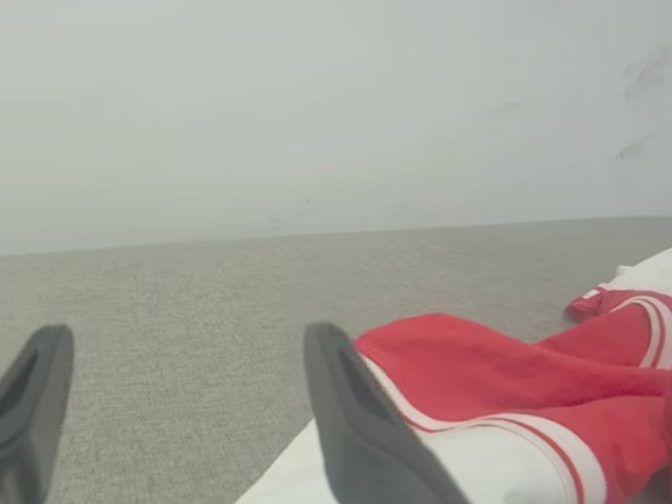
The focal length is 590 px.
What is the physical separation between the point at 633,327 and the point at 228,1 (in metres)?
0.43

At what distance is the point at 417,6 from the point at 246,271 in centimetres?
36.7

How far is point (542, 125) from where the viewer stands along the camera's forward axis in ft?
2.51

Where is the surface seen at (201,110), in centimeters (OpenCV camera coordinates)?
(-13.2, -14.0, 57.8)

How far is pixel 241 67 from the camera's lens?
0.58 meters

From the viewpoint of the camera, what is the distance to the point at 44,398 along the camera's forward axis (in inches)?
3.09

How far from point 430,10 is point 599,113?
0.915ft

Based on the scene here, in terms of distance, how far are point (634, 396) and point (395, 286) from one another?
0.17 m

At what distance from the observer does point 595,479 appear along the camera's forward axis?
23.0 centimetres

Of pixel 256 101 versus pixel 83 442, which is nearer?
pixel 83 442

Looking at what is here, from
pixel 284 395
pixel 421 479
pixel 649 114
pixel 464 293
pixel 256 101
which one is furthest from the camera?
pixel 649 114

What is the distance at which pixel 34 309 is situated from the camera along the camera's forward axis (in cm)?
32.7

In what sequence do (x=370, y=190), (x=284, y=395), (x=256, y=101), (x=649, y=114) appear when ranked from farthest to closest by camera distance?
(x=649, y=114) → (x=370, y=190) → (x=256, y=101) → (x=284, y=395)

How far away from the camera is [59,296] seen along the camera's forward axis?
347 mm

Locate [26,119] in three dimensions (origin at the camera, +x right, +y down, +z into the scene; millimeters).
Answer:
(-283, -126, 507)

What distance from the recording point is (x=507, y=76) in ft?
2.34

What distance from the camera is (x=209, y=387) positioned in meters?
0.28

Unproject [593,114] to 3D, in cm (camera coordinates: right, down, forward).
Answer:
(30.3, -16.4, 79.1)

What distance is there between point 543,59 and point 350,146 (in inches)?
9.46

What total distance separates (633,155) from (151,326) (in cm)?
72.8

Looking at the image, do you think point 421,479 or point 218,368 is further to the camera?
point 218,368

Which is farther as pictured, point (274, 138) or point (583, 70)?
point (583, 70)

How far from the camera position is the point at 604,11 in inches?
28.80
